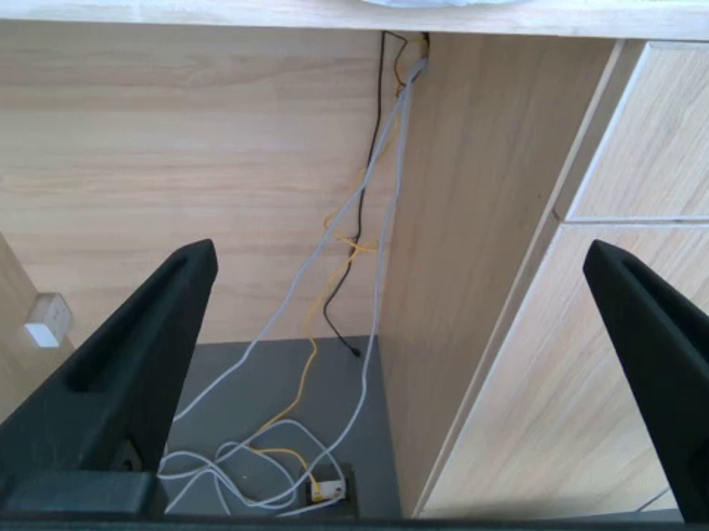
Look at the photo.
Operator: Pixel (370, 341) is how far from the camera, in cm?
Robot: The depth is 120.5 cm.
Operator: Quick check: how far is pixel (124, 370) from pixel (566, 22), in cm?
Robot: Roughly 27.5 cm in a straight line.
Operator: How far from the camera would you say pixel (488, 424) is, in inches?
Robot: Roughly 23.0 in from the viewpoint.
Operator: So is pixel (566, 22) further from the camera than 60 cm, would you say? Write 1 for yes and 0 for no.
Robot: 0
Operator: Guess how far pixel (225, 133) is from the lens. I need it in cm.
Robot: Pixel (225, 133) sits about 81.8 cm away.
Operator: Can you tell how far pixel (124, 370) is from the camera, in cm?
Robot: Looks like 8.6 cm.
